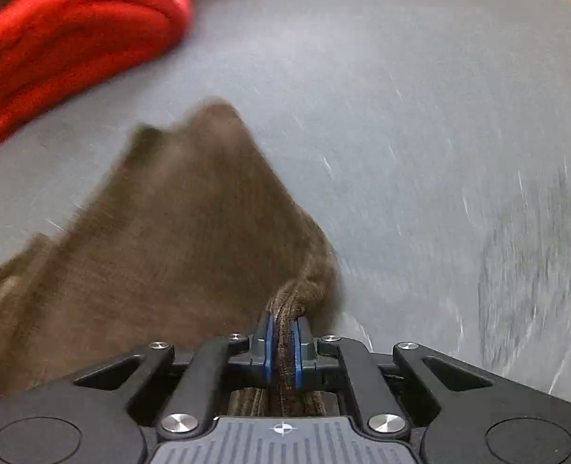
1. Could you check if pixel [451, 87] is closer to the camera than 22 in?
Yes
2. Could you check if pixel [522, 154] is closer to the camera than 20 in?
Yes
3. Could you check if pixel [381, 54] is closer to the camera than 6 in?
No
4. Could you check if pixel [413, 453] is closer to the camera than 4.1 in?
Yes
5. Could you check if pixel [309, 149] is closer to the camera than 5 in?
No
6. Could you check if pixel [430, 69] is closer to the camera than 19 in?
Yes
